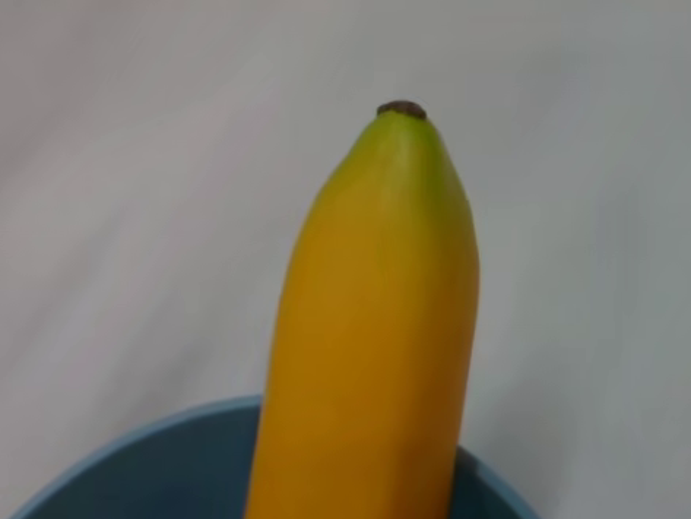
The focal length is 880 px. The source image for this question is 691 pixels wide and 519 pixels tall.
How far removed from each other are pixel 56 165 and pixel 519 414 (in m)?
0.213

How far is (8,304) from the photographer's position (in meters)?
0.321

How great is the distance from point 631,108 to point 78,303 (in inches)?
7.94

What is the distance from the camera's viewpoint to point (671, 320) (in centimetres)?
25.1

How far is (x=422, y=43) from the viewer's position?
0.344 m

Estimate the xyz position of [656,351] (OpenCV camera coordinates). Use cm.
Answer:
(8.8, 2.6, 24.7)

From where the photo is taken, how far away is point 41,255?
1.085 feet

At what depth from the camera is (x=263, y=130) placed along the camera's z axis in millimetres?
341

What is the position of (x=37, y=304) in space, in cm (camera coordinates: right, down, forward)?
(-10.8, 1.6, 31.8)

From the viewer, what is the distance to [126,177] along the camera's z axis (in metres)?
0.347

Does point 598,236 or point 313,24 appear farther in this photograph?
point 313,24

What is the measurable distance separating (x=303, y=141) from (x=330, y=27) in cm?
6.1

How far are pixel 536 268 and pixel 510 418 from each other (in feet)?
0.172

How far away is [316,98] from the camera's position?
0.343 meters

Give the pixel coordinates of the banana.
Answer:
[367, 358]

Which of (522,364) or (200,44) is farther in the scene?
(200,44)

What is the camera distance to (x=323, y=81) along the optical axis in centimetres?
34.7

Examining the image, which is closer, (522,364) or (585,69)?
(522,364)
